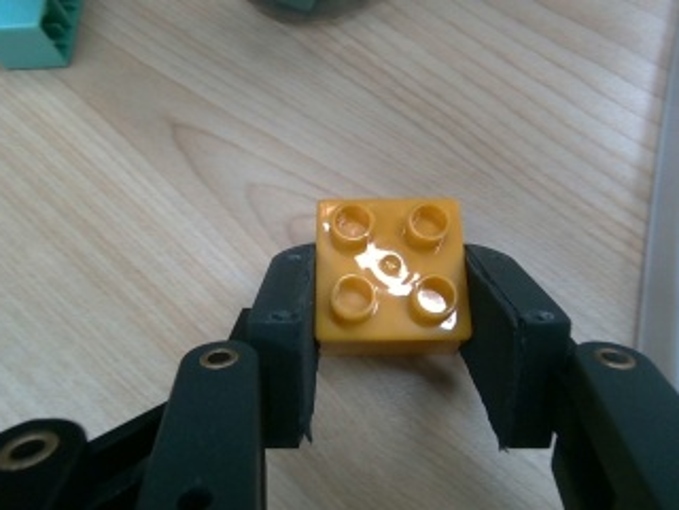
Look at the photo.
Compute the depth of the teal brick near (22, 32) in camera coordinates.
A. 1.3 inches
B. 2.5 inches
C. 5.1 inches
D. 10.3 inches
C
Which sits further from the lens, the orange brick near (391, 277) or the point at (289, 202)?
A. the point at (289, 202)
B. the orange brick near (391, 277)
A
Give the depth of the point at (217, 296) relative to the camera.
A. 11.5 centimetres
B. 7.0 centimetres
A
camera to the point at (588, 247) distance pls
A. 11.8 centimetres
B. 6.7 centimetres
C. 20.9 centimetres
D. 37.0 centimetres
A
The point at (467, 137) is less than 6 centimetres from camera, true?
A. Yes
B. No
B
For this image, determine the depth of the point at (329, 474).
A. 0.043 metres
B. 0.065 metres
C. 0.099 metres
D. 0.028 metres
C
